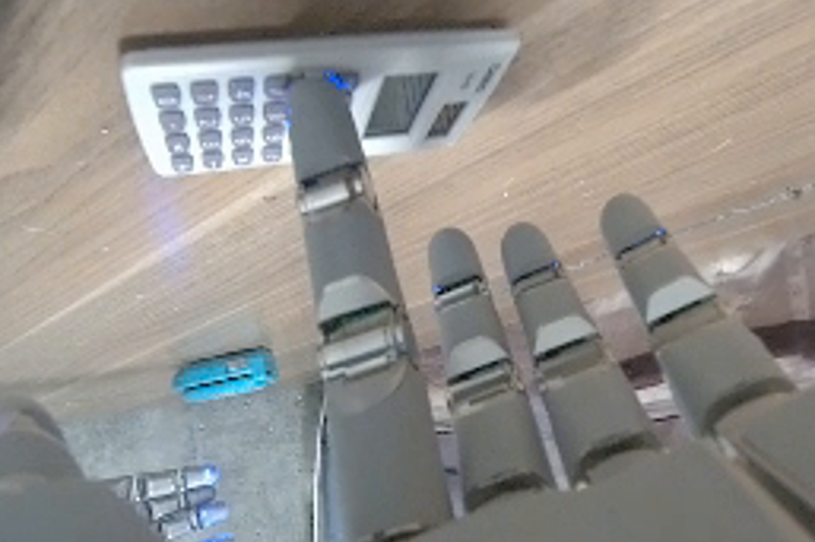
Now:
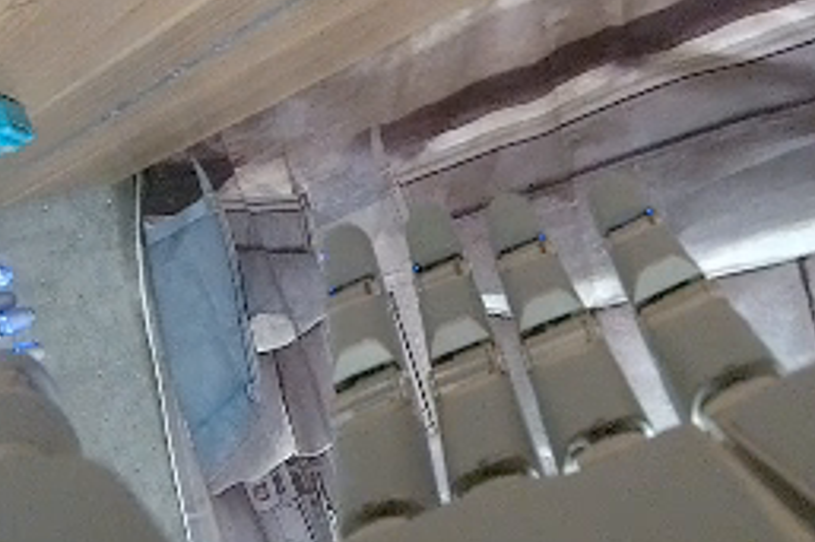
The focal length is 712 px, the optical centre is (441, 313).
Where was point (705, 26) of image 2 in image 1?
out of view
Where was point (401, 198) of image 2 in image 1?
hidden
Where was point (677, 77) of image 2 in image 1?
out of view
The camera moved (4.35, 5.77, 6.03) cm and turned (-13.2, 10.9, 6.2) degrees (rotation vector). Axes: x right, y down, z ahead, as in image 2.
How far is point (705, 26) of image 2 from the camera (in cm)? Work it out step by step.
Match in image 1: out of view, so can't triangulate
Estimated depth ≈ 62.9 cm
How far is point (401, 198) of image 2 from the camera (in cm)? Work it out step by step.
Match in image 1: hidden, so can't triangulate
Estimated depth ≈ 79.6 cm
